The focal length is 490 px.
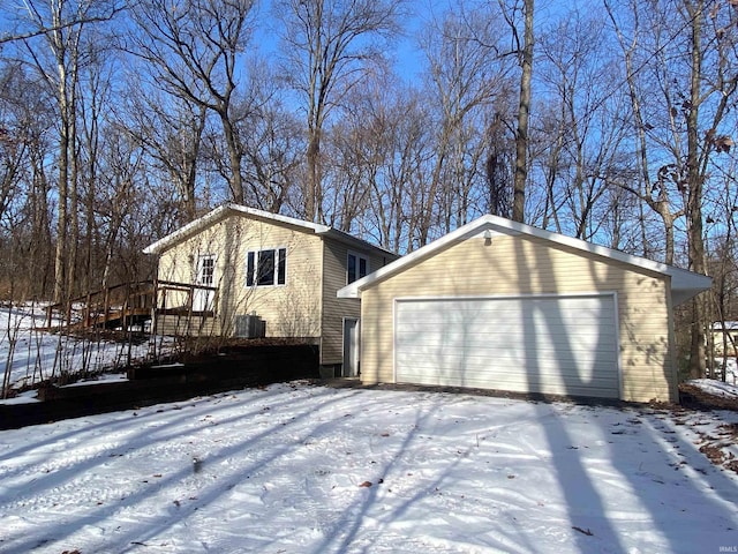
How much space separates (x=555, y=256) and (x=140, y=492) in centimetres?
883

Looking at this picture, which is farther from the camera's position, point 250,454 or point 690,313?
point 690,313

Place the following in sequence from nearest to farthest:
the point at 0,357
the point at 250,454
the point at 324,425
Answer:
the point at 250,454, the point at 324,425, the point at 0,357

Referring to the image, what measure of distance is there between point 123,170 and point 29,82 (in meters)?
4.29

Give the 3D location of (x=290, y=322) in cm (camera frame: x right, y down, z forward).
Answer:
(-235, 135, 1465)

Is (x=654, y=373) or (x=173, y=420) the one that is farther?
(x=654, y=373)

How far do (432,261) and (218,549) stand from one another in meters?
9.24

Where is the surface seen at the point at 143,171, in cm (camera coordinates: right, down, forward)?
(-861, -403, 1880)

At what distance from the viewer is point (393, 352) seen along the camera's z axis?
12031 mm

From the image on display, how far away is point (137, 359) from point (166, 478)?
5.24 metres

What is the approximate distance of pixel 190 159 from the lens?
23.2 metres

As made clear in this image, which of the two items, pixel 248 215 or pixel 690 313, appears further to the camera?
pixel 690 313

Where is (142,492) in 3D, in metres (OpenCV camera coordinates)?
(-1.98, 1.88, 4.31)

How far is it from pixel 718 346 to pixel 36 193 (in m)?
36.7

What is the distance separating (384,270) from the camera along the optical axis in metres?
12.1

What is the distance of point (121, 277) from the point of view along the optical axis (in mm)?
15547

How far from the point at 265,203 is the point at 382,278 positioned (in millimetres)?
14109

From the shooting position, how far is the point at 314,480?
15.3 ft

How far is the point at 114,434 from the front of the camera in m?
6.17

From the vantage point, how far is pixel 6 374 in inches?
274

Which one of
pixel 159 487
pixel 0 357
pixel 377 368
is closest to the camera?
pixel 159 487

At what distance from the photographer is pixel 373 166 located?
25.5 metres

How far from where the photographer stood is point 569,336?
1020cm
